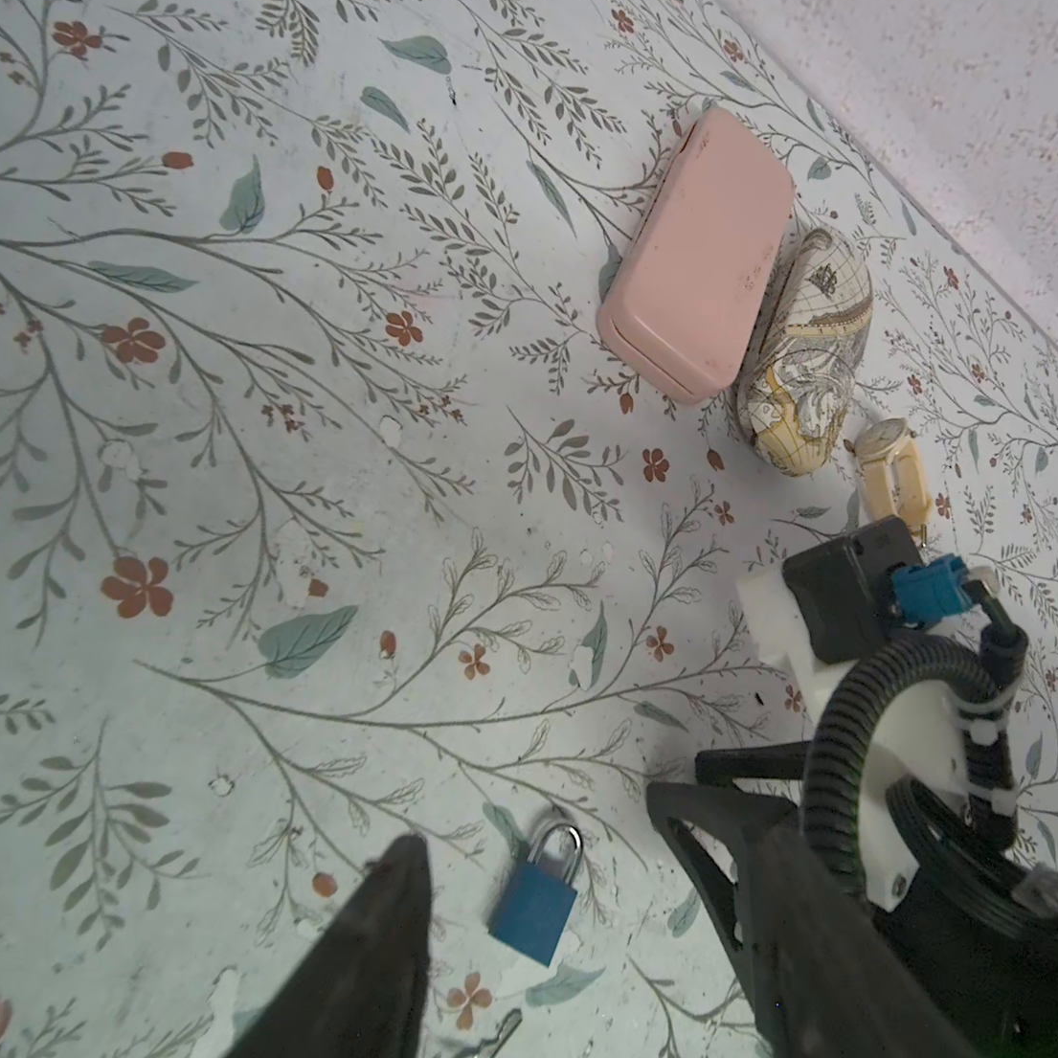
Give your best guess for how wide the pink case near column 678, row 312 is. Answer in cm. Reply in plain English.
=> For the pink case near column 678, row 312, the width is 7.2 centimeters.
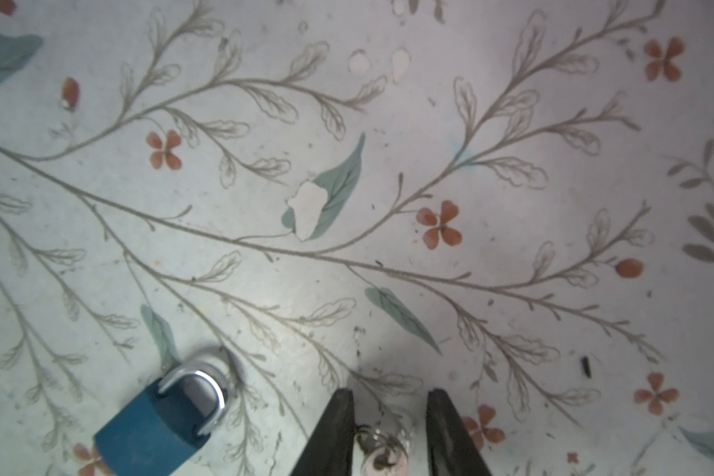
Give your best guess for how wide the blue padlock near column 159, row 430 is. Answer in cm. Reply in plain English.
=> For the blue padlock near column 159, row 430, the width is 2.4 centimeters.
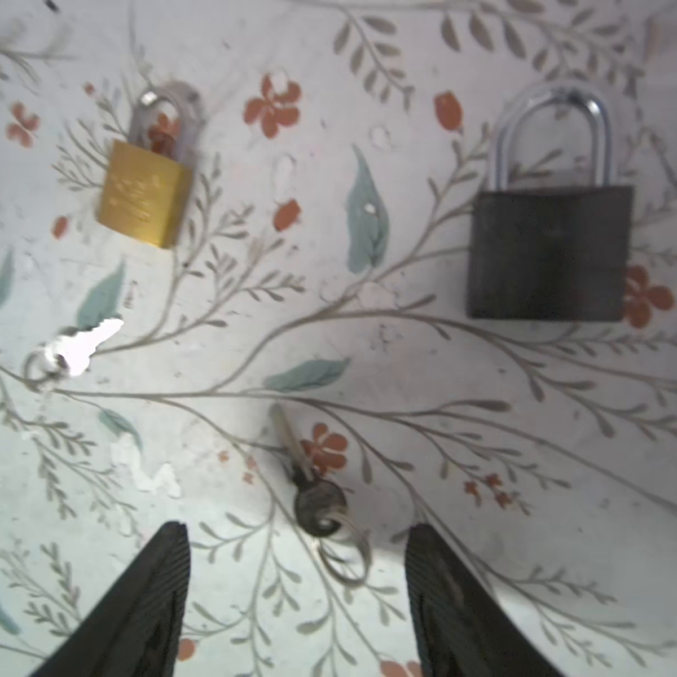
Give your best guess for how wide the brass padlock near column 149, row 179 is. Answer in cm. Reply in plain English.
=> For the brass padlock near column 149, row 179, the width is 2.4 centimeters.
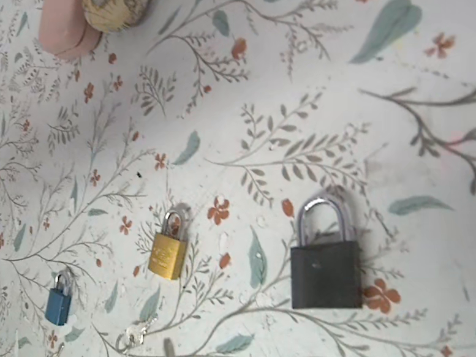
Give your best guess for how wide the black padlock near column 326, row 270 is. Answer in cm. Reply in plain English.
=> For the black padlock near column 326, row 270, the width is 3.0 centimeters.
